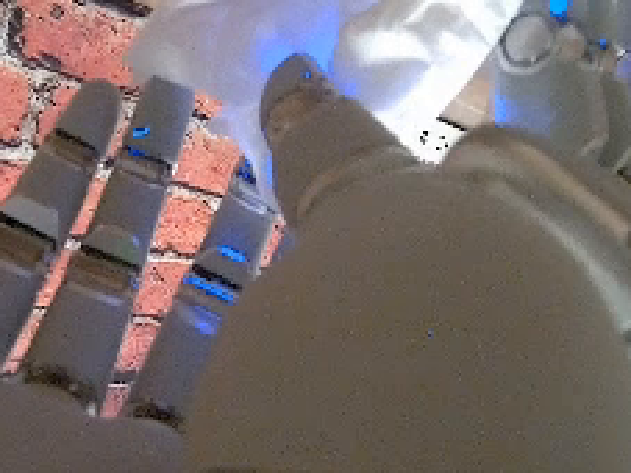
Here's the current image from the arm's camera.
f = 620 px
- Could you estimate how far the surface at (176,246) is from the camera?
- The surface at (176,246) sits about 26.1 in away.
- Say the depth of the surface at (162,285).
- Its depth is about 26.1 in.
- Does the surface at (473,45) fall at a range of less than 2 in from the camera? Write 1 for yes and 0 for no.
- 0
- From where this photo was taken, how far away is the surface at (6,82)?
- 19.4 in, roughly.
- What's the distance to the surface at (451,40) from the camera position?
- The camera is 5.1 in from the surface at (451,40).
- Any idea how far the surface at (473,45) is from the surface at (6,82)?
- Looks like 18.6 in.
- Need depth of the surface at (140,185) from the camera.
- The camera is 5.4 in from the surface at (140,185).
